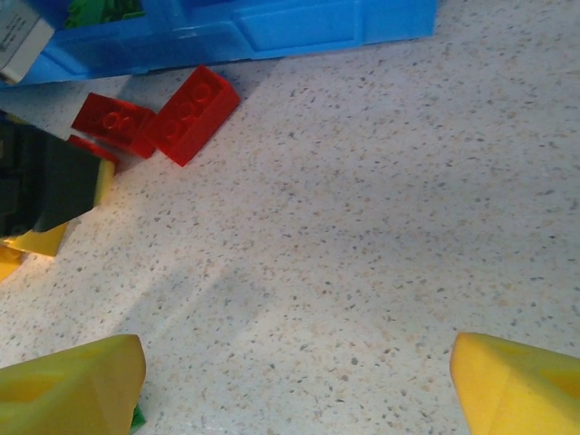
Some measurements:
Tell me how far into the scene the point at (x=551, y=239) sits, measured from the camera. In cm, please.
From where the picture was taken, the point at (x=551, y=239) is about 17.8 cm away.
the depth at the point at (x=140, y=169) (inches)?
The point at (x=140, y=169) has a depth from the camera of 10.4 in.
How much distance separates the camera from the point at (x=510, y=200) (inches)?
The range from the camera to the point at (x=510, y=200) is 7.4 in.
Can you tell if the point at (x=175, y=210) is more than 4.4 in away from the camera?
Yes
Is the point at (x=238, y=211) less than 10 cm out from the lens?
No
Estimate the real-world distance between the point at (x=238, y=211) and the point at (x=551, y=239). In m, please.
In the real scene, the point at (x=238, y=211) and the point at (x=551, y=239) are separated by 0.176 m, point to point.
